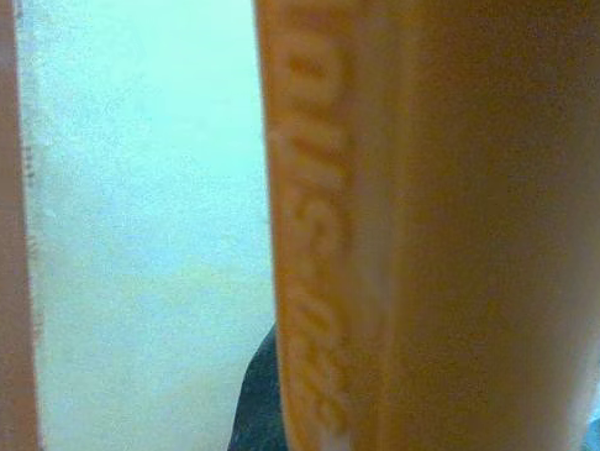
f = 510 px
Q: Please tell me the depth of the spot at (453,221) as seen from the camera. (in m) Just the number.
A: 0.045
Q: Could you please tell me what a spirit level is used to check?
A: Whether a surface is level
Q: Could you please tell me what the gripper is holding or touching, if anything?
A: It isn't clear from this view whether the gripper is holding or touching anything.
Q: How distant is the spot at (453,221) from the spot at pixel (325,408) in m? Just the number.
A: 0.029
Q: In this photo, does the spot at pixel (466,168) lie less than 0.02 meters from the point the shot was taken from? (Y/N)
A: N
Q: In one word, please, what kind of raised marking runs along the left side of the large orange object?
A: Lettering
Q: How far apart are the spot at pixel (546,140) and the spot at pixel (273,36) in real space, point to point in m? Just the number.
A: 0.027
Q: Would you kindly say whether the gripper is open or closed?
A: I can't tell, because the gripper's jaws can't be clearly made out in this photo.
